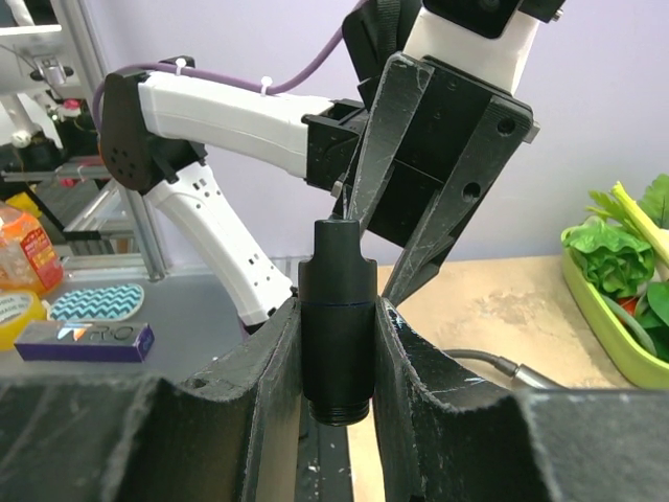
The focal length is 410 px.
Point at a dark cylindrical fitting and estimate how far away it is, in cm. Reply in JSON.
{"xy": [338, 279], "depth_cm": 12.2}
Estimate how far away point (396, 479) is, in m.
0.09
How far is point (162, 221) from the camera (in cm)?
75.7
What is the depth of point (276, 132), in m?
0.34
